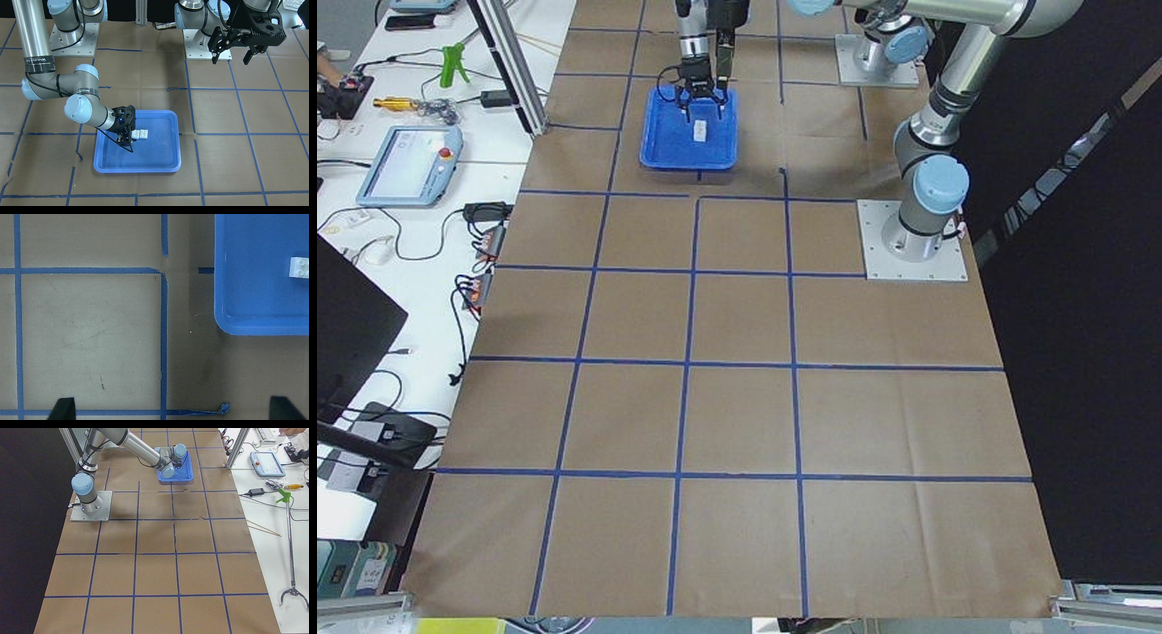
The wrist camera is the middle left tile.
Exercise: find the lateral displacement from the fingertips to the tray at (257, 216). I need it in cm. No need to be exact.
Right 16 cm
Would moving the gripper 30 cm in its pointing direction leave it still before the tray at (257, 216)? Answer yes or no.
Yes
